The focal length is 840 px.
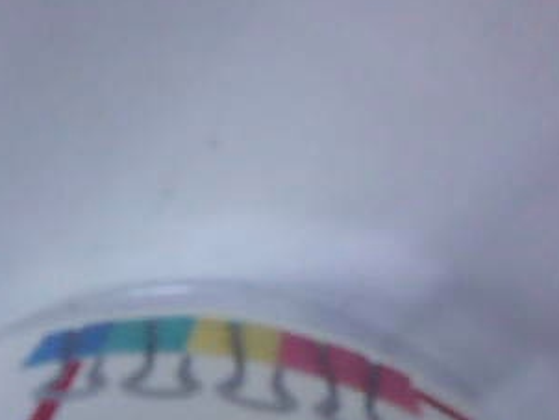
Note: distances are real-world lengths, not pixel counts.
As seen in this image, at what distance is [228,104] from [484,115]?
0.086 ft

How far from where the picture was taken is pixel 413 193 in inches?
3.70

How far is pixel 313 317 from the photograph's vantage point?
0.321 ft

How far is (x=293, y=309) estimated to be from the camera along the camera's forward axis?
97mm

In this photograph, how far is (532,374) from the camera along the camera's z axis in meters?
0.100

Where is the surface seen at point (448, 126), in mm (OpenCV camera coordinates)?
(17, -8, 92)

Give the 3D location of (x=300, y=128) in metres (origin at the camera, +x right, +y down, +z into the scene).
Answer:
(0.002, -0.009, 0.092)

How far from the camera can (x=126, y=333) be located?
9.5 cm

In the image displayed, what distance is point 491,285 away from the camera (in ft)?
0.318

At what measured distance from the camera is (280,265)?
9.7 cm

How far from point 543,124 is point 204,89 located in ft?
0.114

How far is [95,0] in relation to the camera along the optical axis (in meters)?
0.089

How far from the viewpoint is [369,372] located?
9.7 cm

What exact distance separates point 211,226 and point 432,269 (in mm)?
25

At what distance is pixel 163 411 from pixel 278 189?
0.090ft

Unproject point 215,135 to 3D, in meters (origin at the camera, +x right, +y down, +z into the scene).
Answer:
(-0.007, -0.008, 0.092)

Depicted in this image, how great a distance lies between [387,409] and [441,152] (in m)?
0.029

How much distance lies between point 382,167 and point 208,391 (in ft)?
0.100
